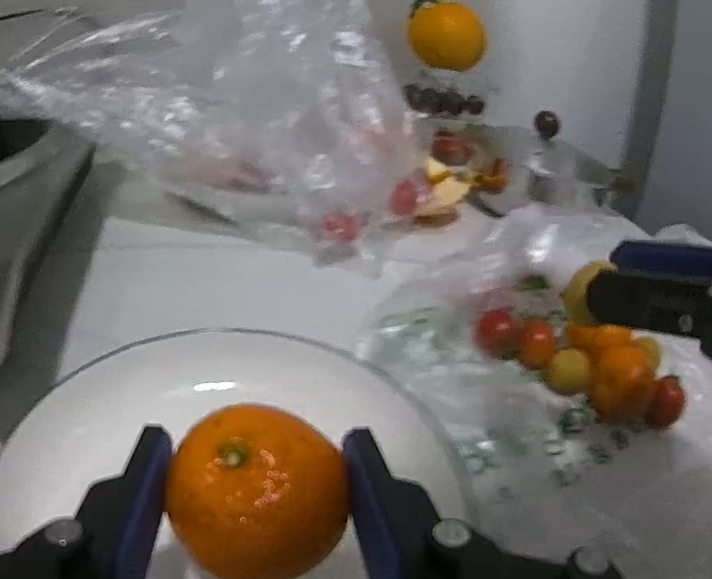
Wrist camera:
I want to know how far pixel column 452, row 297 is from the camera. -> 253 mm
So which is further, pixel column 72, row 492 or pixel column 177, row 274? -> pixel column 177, row 274
Find the distance between pixel column 246, row 187 and the camera. -> 349 mm
Tell me the distance from the viewpoint to pixel column 447, row 433. -> 226 mm
Give the depth of pixel column 469, row 123 relative to the camera. -> 578 mm
How far are pixel column 177, row 274 and pixel column 560, row 274 from each other? -> 249 mm
